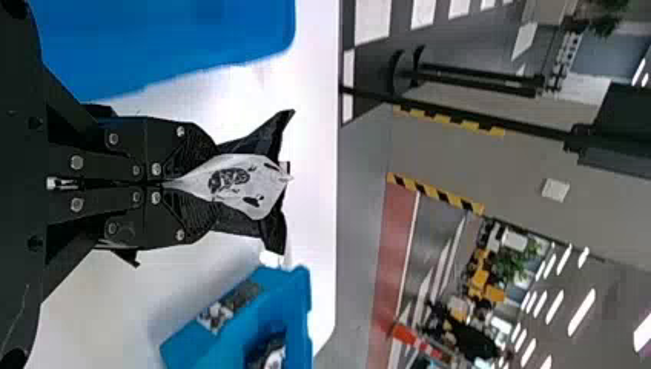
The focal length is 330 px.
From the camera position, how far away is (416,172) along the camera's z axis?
8.634 feet

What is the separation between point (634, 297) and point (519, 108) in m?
4.392

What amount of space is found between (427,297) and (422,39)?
548.6cm

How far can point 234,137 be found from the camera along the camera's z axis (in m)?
0.407

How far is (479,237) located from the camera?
9869mm

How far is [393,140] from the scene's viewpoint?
2636 mm

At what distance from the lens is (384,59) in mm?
2188

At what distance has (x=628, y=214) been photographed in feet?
6.156

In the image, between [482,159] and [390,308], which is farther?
[390,308]

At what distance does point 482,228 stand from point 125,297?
10610 millimetres

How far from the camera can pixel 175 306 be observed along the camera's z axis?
0.421 meters

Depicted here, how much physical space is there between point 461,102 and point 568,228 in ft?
3.560

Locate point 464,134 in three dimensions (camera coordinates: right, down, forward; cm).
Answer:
(94.9, -33.4, 227.1)

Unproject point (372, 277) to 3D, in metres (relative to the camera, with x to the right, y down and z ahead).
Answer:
(0.479, 0.973, 3.428)

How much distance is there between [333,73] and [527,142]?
1960mm

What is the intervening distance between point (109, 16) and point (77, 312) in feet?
0.906

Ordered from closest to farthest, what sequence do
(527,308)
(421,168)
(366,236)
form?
(421,168), (366,236), (527,308)

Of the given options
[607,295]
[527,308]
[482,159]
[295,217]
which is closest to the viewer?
[295,217]

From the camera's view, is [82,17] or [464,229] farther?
[464,229]

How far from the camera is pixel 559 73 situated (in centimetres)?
1084.3

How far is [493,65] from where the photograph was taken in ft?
15.794

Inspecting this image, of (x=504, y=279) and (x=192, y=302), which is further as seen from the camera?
(x=504, y=279)

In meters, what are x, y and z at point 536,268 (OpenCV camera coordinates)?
(5.808, 2.346, 9.084)
